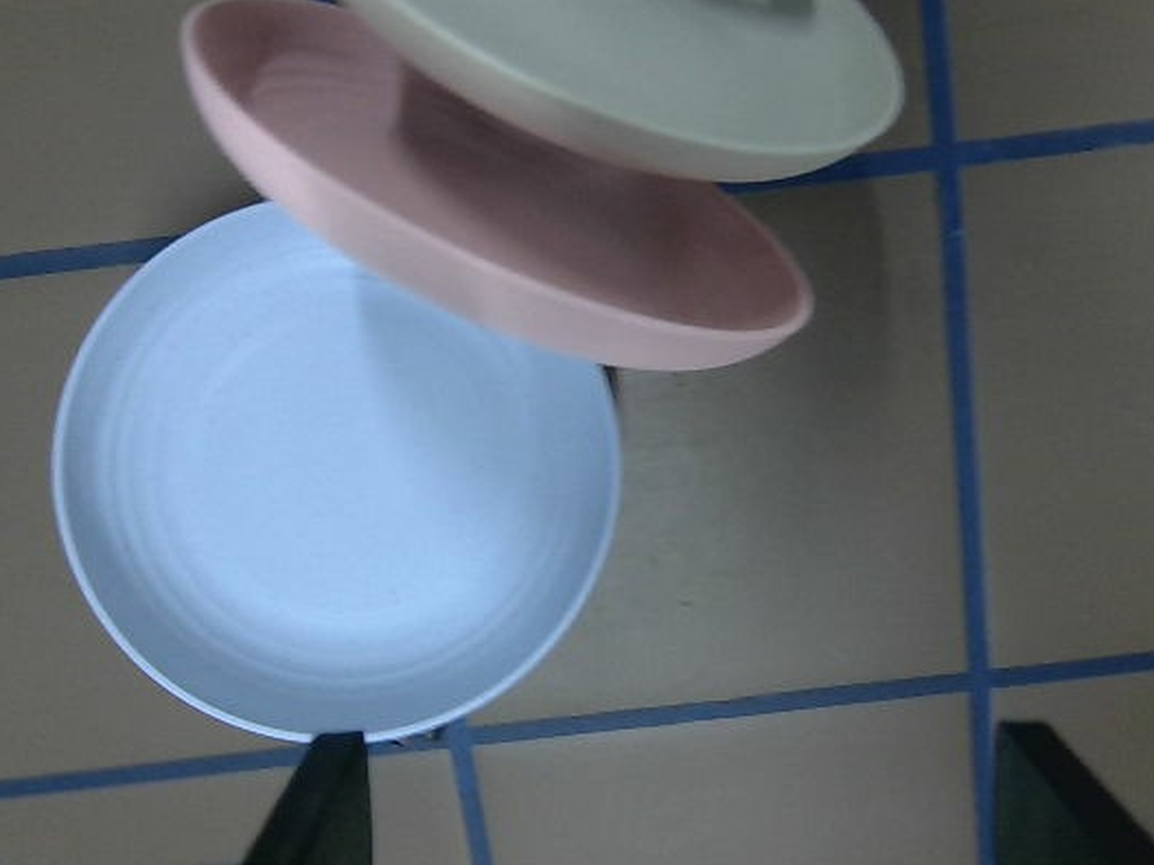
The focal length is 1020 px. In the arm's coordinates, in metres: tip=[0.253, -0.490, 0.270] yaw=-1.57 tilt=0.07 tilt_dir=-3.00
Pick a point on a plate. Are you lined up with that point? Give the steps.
Plate: pixel (338, 496)
Spot straight below the gripper: (621, 398)
Offset right in the picture ≈ -0.118 m
Offset up in the picture ≈ -0.033 m
Picture right, in the arm's axes = (cos(yaw), sin(yaw)) = (cos(-1.57), sin(-1.57)) = (0.001, -1.000)
Picture up, in the arm's axes = (-sin(yaw), cos(yaw)) = (1.000, 0.001)
Move = offset right × picture right + offset up × picture up = -0.118 × (0.001, -1.000) + (-0.033) × (1.000, 0.001) = (-0.033, 0.118) m
Target = tip + move = (0.253, -0.490) + (-0.033, 0.118) = (0.220, -0.372) m
Distance to move = √((-0.033)² + 0.118²) = 0.123 m
Lined up (within 0.02 m)? 0.123 ≥ 0.02, so no
